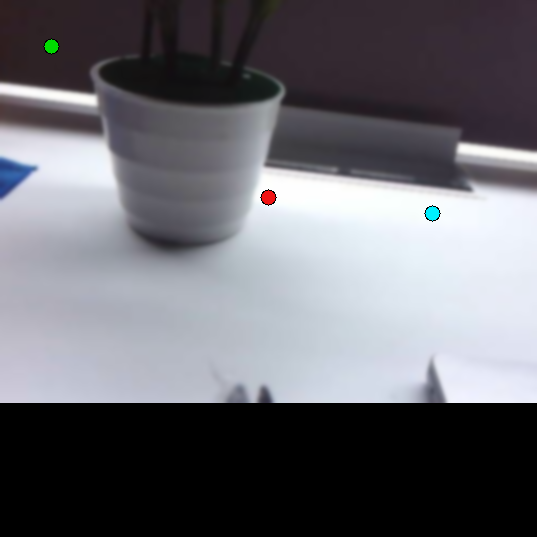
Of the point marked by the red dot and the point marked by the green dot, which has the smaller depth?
Pretty sure it's the point marked by the red dot.
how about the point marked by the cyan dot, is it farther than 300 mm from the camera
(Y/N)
Y.
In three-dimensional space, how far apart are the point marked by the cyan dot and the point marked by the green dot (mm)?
approx 564 mm
